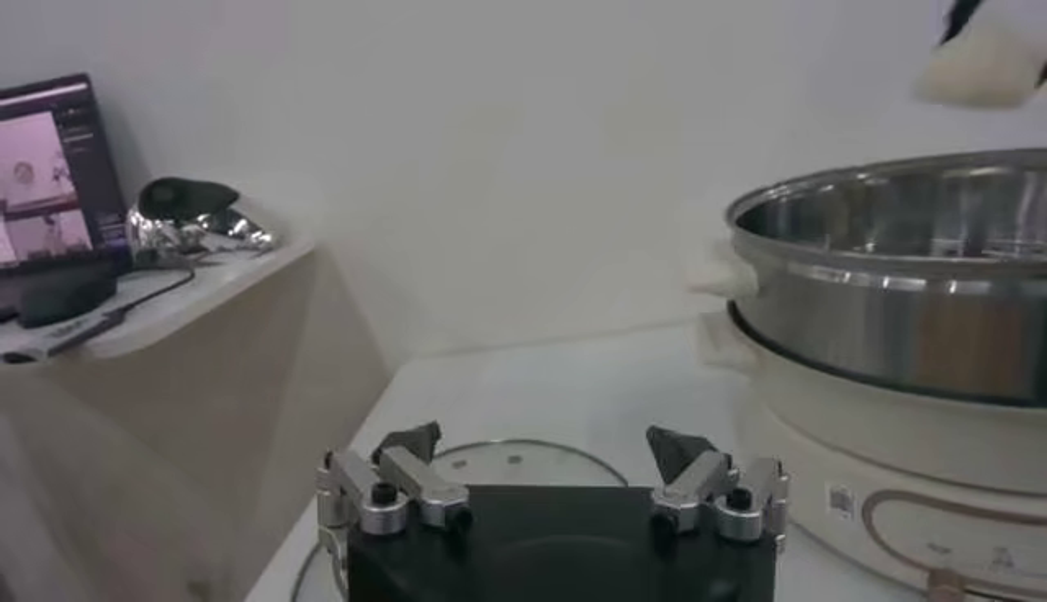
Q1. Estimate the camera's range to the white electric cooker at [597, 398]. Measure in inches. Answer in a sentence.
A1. The camera is 24.3in from the white electric cooker at [597, 398].

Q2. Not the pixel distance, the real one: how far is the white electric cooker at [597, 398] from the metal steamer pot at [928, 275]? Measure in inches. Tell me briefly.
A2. ~15.7in

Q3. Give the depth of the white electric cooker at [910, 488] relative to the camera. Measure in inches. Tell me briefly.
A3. Depth: 11.9in.

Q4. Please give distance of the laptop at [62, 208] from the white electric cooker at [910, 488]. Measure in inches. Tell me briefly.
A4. Looks like 38.1in.

